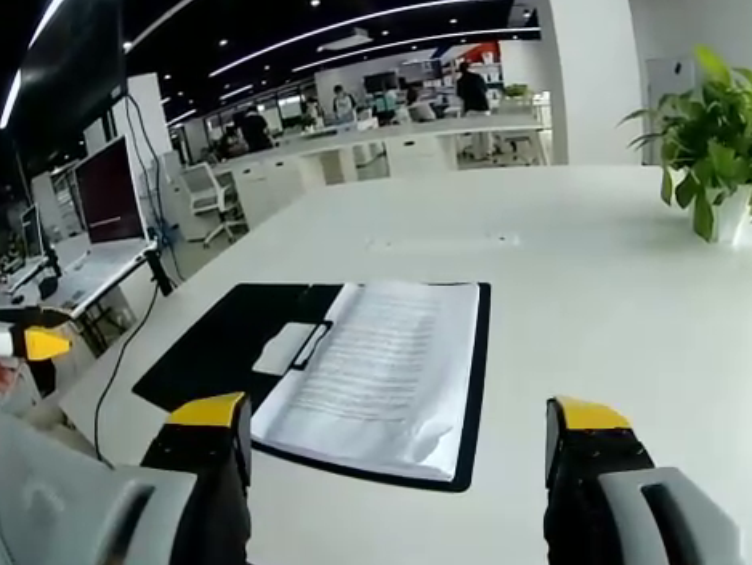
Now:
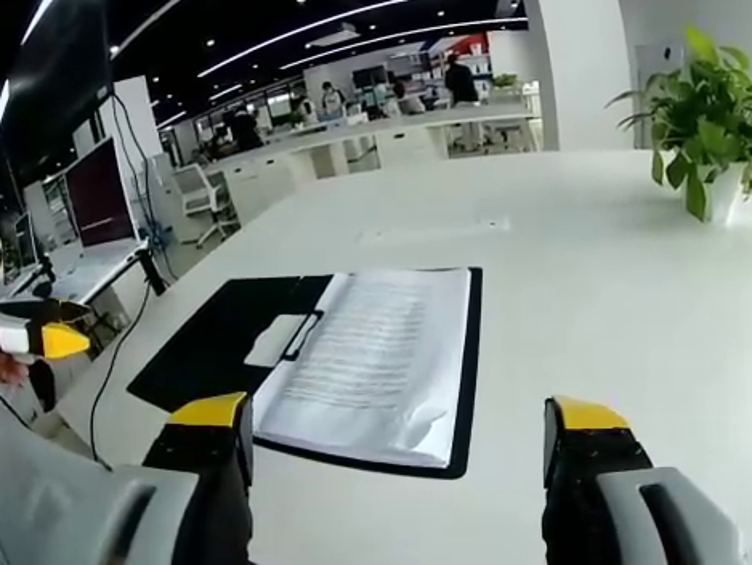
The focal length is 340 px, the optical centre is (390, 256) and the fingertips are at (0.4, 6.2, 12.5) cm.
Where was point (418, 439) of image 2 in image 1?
[426, 453]
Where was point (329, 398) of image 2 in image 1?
[337, 410]
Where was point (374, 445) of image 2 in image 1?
[382, 457]
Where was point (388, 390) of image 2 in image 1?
[396, 404]
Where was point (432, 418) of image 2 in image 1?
[439, 432]
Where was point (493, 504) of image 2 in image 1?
[496, 516]
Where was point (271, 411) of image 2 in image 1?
[279, 420]
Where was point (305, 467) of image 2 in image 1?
[312, 477]
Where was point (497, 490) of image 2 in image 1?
[502, 503]
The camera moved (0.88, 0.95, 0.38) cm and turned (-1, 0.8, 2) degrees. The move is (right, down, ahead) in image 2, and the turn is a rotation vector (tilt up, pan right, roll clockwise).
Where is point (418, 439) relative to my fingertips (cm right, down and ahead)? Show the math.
Same point in image 1: (426, 453)
Lens distortion: too large to triangulate
Depth by eye ≈ 24.7 cm
Right of the camera ≈ 2.3 cm
Down from the camera ≈ 14.9 cm
From the fingertips = (right, down, depth) - fingertips = (2.3, 14.9, 24.7) - (0.4, 6.2, 12.5) = (1.9, 8.7, 12.2) cm
Between the fingers? no
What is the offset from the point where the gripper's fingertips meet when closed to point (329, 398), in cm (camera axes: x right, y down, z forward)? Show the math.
Same point in image 1: (337, 410)
Lens distortion: small
With the camera's turn undone = (337, 410) rotated by (1, -0.8, -2) degrees = (338, 405)
Shift in x = 338 - 329 = 9 px, too small to triangulate
Depth by eye ≈ 31.1 cm
Right of the camera ≈ -6.0 cm
Down from the camera ≈ 14.1 cm
From the fingertips = (right, down, depth) - fingertips = (-6.0, 14.1, 31.1) - (0.4, 6.2, 12.5) = (-6.4, 7.9, 18.6) cm
Between the fingers? no
